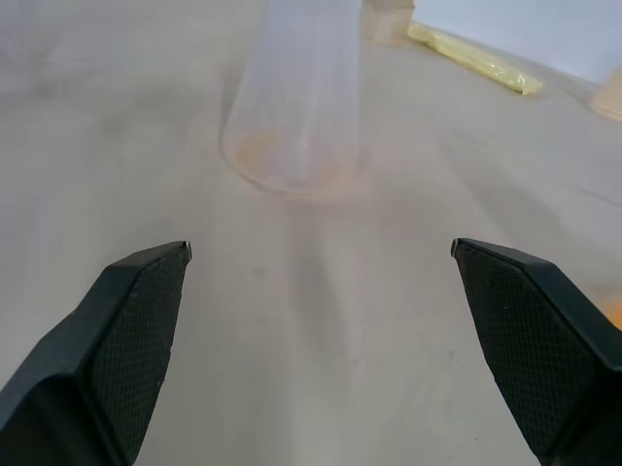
estimated depth of the surface at 518,313 (cm) = 7
proximity winner the surface at 362,449 vs the surface at 157,365 = surface at 157,365
the surface at 107,441 distance from viewpoint (cm) = 6
the surface at 532,406 camera depth (cm) = 7
